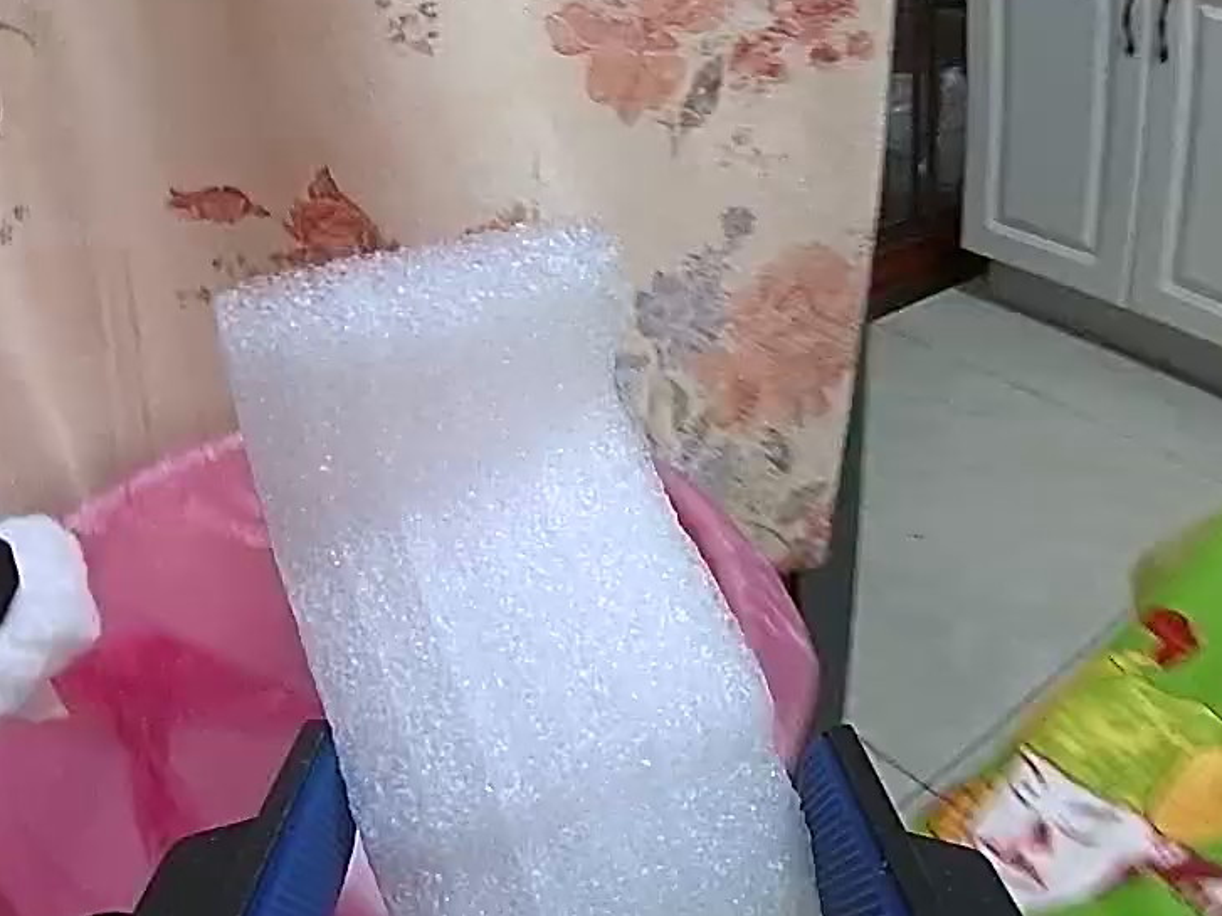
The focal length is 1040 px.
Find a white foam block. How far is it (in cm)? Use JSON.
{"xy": [540, 678], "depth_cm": 11.6}
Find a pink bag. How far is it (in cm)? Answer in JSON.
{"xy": [185, 663], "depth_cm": 36.6}
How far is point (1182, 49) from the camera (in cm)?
132.6
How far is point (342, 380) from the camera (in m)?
0.130
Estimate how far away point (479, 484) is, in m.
0.128
